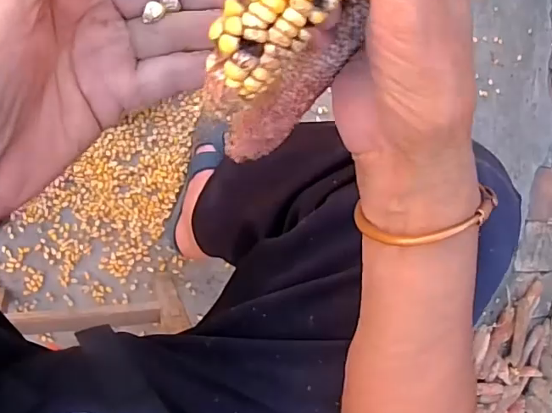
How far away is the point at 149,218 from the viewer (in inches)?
28.70

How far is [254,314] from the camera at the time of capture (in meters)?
0.370

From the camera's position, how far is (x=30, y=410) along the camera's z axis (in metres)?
0.326

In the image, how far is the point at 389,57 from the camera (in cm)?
17.6

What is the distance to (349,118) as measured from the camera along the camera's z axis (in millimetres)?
224

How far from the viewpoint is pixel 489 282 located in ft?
1.050

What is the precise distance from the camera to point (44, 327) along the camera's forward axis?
0.605 metres

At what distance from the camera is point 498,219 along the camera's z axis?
0.992 feet

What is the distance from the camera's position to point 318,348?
35.4 cm
